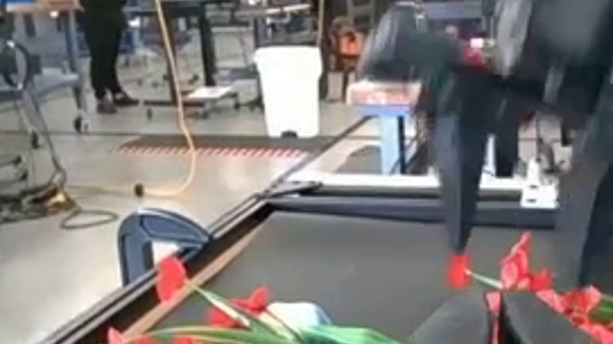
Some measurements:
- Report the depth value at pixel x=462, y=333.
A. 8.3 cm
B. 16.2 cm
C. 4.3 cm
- A
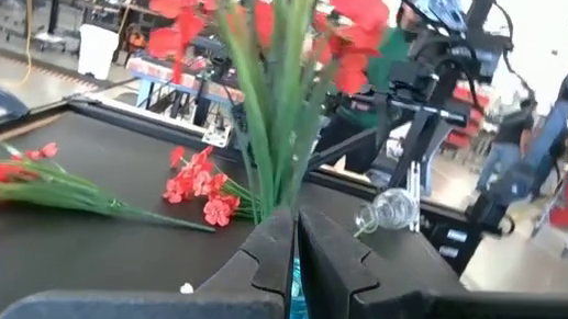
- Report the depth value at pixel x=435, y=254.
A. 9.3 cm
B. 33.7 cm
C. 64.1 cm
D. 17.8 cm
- C
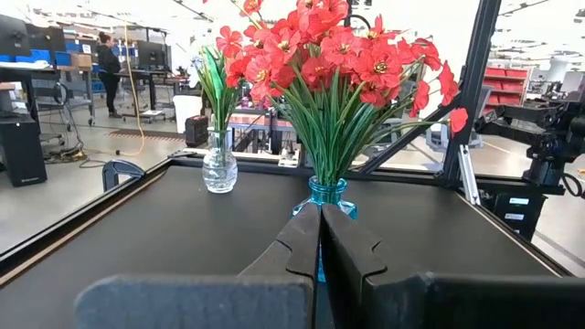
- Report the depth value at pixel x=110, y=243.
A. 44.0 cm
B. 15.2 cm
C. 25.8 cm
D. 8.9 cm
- A
